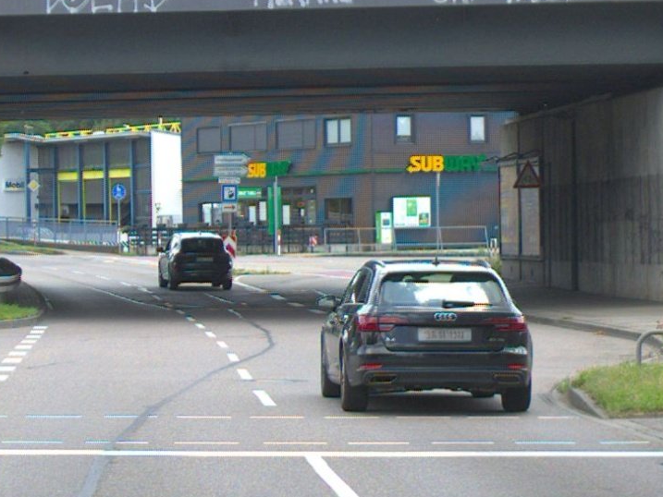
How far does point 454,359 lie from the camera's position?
1121 inches

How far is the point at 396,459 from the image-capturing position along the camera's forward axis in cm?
2314

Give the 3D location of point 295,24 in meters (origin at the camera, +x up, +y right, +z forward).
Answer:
(4.83, -0.79, 68.81)

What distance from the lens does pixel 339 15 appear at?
226 ft

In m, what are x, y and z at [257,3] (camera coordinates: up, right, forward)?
(5.13, -1.55, 66.72)

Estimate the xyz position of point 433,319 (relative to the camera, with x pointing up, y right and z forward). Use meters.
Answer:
(-0.63, 0.92, 28.56)

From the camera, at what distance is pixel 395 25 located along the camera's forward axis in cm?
6866

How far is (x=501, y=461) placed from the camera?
75.3 ft

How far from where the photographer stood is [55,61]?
69.2 meters

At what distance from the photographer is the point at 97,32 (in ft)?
227

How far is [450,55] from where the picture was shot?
6867 cm

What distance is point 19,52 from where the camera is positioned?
69184 millimetres
